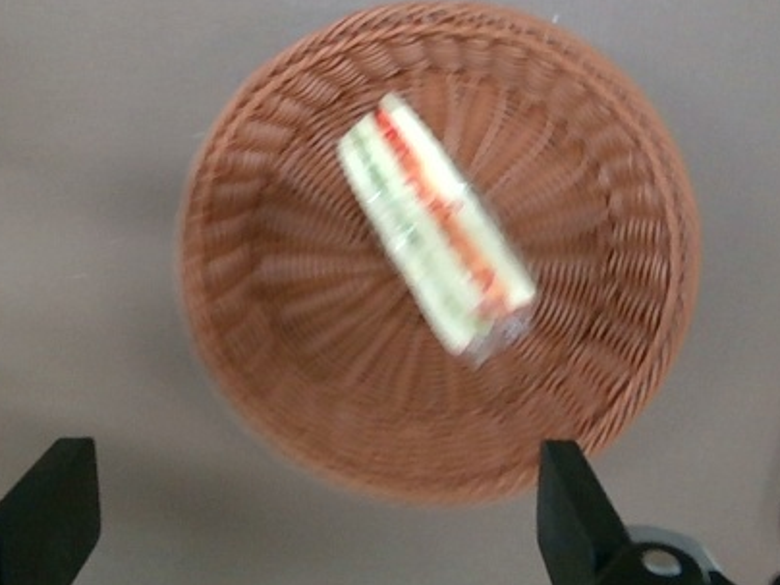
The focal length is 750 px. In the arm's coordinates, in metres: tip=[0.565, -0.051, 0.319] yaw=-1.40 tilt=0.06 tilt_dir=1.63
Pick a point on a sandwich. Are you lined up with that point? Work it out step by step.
Sandwich: at (437, 230)
Where the gripper would land: (386, 214)
Gap right in the picture ≈ 0.030 m
Gap up in the picture ≈ 0.009 m, after correcting for the viewing angle (in raw pixels, the point is below the landing spot)
Picture right, in the arm's axes = (cos(yaw), sin(yaw)) = (cos(-1.40), sin(-1.40)) = (0.170, -0.985)
Picture up, in the arm's axes = (-sin(yaw), cos(yaw)) = (0.985, 0.170)
Move = gap right × picture right + gap up × picture up = 0.030 × (0.170, -0.985) + 0.009 × (0.985, 0.170) = (0.014, -0.028) m
New position = tip + move = (0.565, -0.051) + (0.014, -0.028) = (0.579, -0.079) m
Length of the move = √(0.014² + (-0.028)²) = 0.031 m
Lined up (within 0.02 m)? 0.031 ≥ 0.02, so no
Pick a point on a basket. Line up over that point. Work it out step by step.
Basket: at (277, 315)
Where the gripper would land: (386, 214)
Gap right in the picture ≈ -0.069 m
Gap up in the picture ≈ -0.063 m
Picture right, in the arm's axes = (cos(yaw), sin(yaw)) = (cos(-1.40), sin(-1.40)) = (0.170, -0.985)
Picture up, in the arm's axes = (-sin(yaw), cos(yaw)) = (0.985, 0.170)
Move = gap right × picture right + gap up × picture up = -0.069 × (0.170, -0.985) + (-0.063) × (0.985, 0.170) = (-0.074, 0.057) m
New position = tip + move = (0.565, -0.051) + (-0.074, 0.057) = (0.491, 0.006) m
Length of the move = √((-0.074)² + 0.057²) = 0.093 m
Lined up before moving (within 0.02 m)? 0.093 ≥ 0.02, so no
